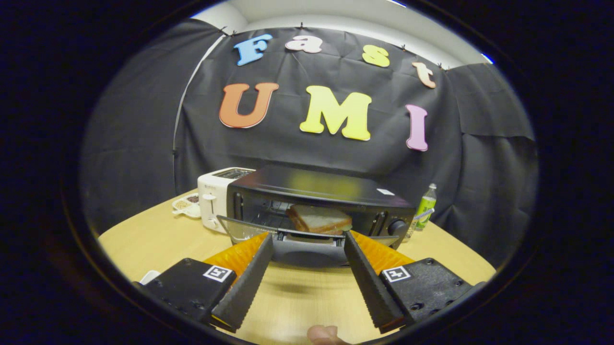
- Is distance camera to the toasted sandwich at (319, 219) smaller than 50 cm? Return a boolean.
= True
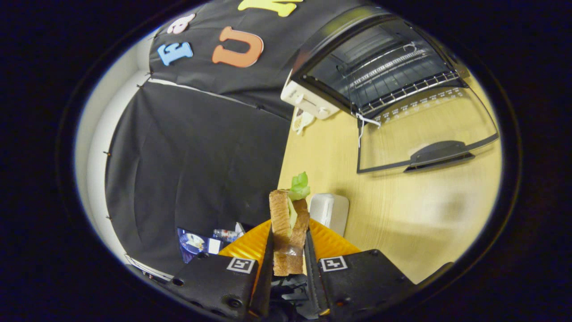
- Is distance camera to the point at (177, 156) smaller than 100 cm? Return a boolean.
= True
